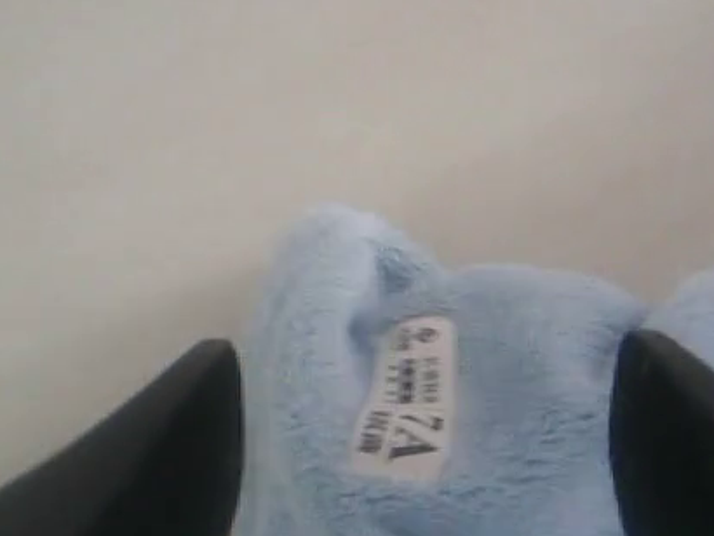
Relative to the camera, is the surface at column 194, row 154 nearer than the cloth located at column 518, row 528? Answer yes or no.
No

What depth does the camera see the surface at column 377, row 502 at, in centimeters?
17.8 cm.

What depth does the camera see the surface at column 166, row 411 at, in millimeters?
The camera is 95 mm from the surface at column 166, row 411.

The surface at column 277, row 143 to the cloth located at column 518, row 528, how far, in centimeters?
Just about 15.9 cm.

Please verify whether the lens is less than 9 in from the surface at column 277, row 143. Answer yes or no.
No

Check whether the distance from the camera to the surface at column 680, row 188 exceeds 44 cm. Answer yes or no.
No

